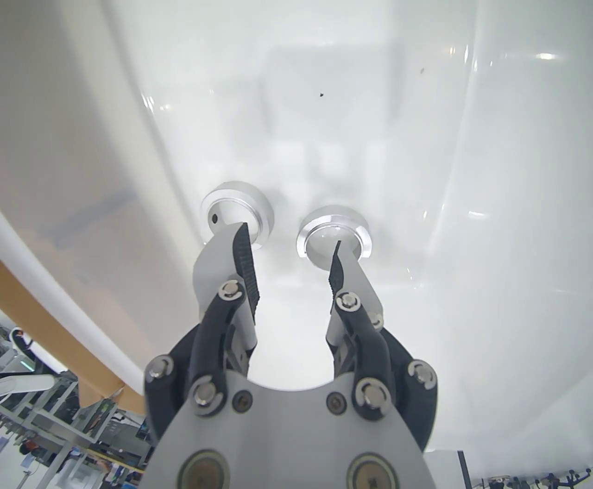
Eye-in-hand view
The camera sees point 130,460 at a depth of 272.0 cm.
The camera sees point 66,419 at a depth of 272.3 cm.
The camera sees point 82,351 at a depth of 30.3 cm.
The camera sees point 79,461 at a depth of 257.9 cm.
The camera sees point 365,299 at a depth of 8.7 cm.
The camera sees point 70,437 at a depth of 236.1 cm.
